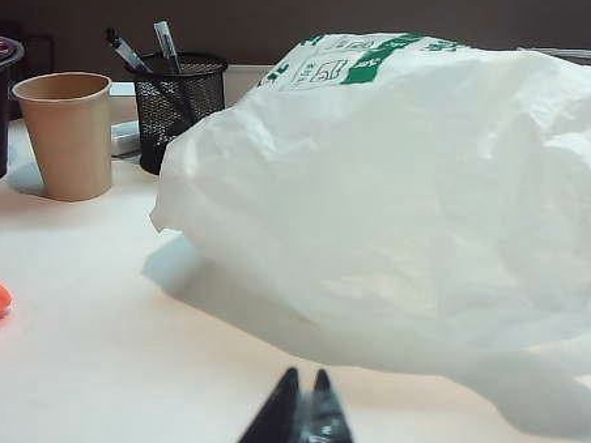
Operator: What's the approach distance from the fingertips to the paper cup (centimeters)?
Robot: 35.4cm
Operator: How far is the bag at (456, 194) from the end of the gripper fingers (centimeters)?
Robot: 22.7cm
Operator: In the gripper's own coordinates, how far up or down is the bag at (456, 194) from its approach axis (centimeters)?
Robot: Down by 9.1cm
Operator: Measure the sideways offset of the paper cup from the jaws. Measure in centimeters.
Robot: Left by 22.8cm
